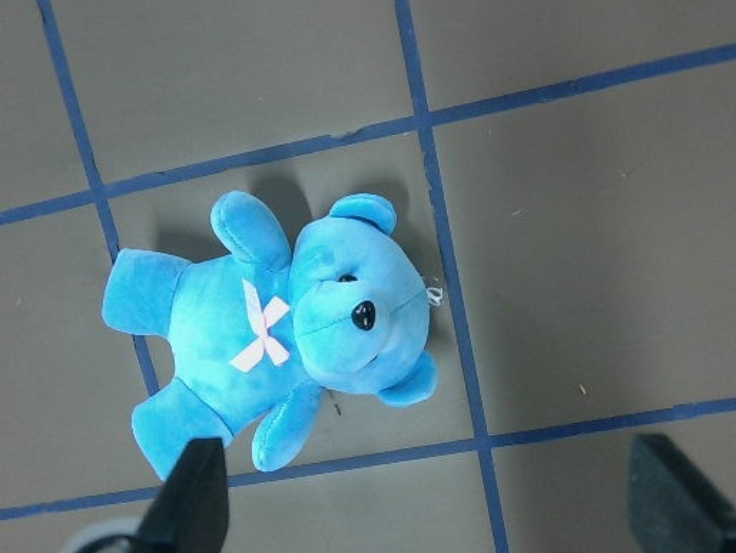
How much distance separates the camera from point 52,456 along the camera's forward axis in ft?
1.674

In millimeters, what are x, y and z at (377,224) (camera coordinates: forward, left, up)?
(437, -6, 34)

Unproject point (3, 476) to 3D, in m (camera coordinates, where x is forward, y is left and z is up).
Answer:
(0.517, 0.286, -0.157)

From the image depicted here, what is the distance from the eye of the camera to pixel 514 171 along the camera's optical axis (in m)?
0.445

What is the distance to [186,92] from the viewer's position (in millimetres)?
462

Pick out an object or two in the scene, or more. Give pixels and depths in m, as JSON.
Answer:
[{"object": "teddy bear", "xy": [282, 335], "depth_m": 0.418}]

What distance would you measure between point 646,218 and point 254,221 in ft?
0.845

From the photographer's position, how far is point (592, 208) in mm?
443

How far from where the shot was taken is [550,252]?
1.476 feet

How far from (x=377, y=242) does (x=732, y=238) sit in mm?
236

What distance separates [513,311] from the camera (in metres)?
0.458

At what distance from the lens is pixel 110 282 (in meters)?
0.432

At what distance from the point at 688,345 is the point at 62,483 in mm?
474

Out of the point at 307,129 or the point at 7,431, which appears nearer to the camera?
the point at 307,129

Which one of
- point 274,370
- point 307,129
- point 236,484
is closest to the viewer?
point 274,370

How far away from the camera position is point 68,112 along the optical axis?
47.4 centimetres

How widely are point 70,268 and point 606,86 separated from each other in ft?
1.298
